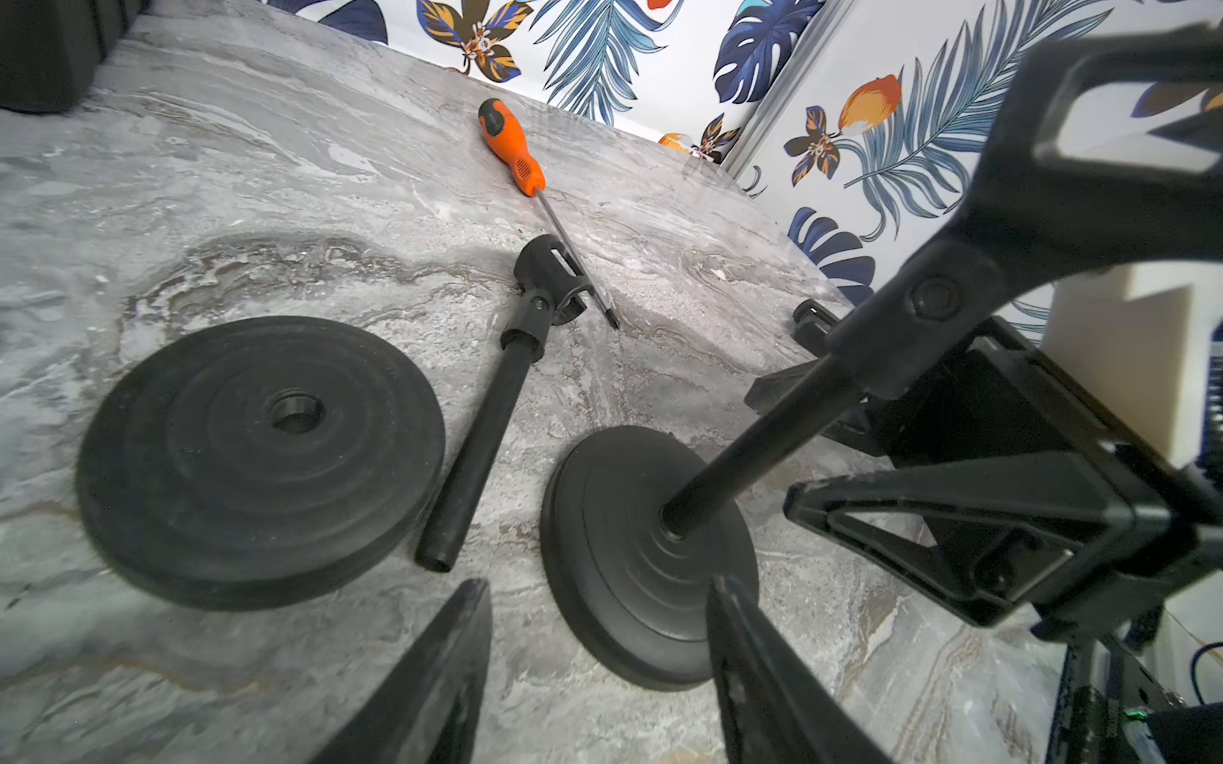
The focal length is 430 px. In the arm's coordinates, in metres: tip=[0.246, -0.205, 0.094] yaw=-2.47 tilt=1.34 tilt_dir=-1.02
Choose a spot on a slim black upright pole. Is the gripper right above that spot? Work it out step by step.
Slim black upright pole: pixel (762, 456)
Spot straight below the gripper: (486, 696)
Gap right in the picture: about 0.059 m
Gap up in the picture: about 0.052 m
Picture right, in the arm's axes = (cos(yaw), sin(yaw)) = (cos(-2.47), sin(-2.47)) = (-0.783, -0.622)
Picture up, in the arm's axes = (-sin(yaw), cos(yaw)) = (0.622, -0.783)
Move = gap right * picture right + gap up * picture up = 0.059 * (-0.783, -0.622) + 0.052 * (0.622, -0.783) = (-0.014, -0.077) m
Target = tip + move = (0.246, -0.205) + (-0.014, -0.077) = (0.232, -0.282) m
Length of the move = sqrt((-0.014)^2 + (-0.077)^2) = 0.078 m
Lined up (within 0.02 m)? 0.078 >= 0.02, so no
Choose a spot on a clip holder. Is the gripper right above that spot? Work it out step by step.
Clip holder: pixel (479, 449)
Spot straight below the gripper: (486, 696)
Gap right in the picture: about -0.024 m
Gap up in the picture: about 0.076 m
Picture right, in the arm's axes = (cos(yaw), sin(yaw)) = (cos(-2.47), sin(-2.47)) = (-0.783, -0.622)
Picture up, in the arm's axes = (-sin(yaw), cos(yaw)) = (0.622, -0.783)
Move = gap right * picture right + gap up * picture up = -0.024 * (-0.783, -0.622) + 0.076 * (0.622, -0.783) = (0.066, -0.045) m
Target = tip + move = (0.246, -0.205) + (0.066, -0.045) = (0.312, -0.250) m
Length of the move = sqrt(0.066^2 + (-0.045)^2) = 0.080 m
Lined up (within 0.02 m)? 0.080 >= 0.02, so no
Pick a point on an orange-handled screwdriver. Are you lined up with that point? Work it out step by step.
Orange-handled screwdriver: pixel (513, 148)
Spot straight below the gripper: (486, 696)
Gap right in the picture: about -0.059 m (measured parallel to the ground, though from here the point appears right of the landing spot)
Gap up in the picture: about 0.358 m
Picture right, in the arm's axes = (cos(yaw), sin(yaw)) = (cos(-2.47), sin(-2.47)) = (-0.783, -0.622)
Picture up, in the arm's axes = (-sin(yaw), cos(yaw)) = (0.622, -0.783)
Move = gap right * picture right + gap up * picture up = -0.059 * (-0.783, -0.622) + 0.358 * (0.622, -0.783) = (0.269, -0.244) m
Target = tip + move = (0.246, -0.205) + (0.269, -0.244) = (0.515, -0.449) m
Length of the move = sqrt(0.269^2 + (-0.244)^2) = 0.363 m
Lined up (within 0.02 m)? 0.363 >= 0.02, so no
